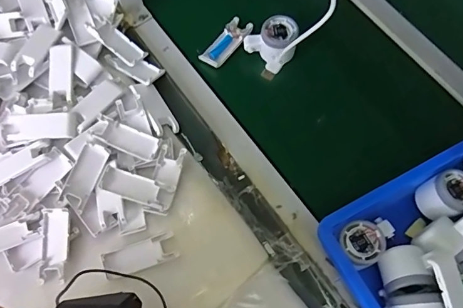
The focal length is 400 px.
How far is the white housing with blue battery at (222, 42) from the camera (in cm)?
68.0
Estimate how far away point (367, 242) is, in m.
0.51
